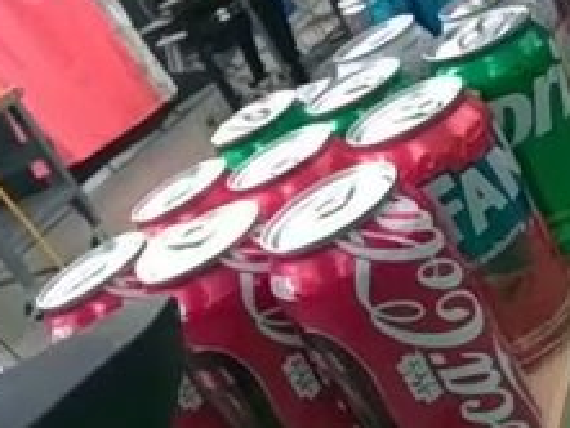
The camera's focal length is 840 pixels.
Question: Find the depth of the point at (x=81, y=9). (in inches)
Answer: 215.9 in.

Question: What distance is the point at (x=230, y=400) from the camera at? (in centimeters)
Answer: 33.2 cm.

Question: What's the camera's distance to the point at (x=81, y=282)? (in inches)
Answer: 14.5 in.

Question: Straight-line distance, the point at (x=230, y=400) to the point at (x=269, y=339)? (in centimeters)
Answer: 3.3 cm.

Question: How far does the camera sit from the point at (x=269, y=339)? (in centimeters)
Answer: 31.8 cm.

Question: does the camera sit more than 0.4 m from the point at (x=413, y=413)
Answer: No.

